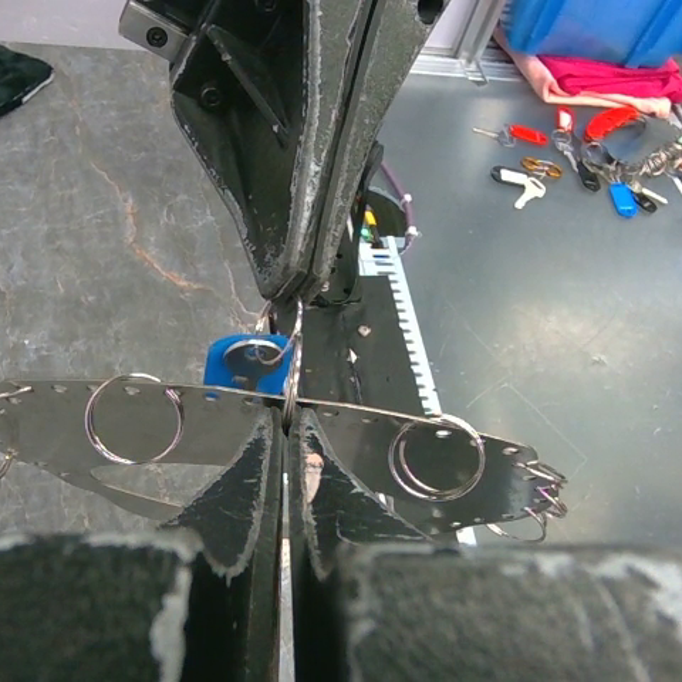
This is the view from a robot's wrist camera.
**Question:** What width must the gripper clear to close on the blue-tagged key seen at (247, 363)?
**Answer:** ~1.6 cm

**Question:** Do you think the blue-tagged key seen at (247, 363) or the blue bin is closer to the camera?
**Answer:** the blue-tagged key

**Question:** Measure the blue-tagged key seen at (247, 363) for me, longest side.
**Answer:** ~2.2 cm

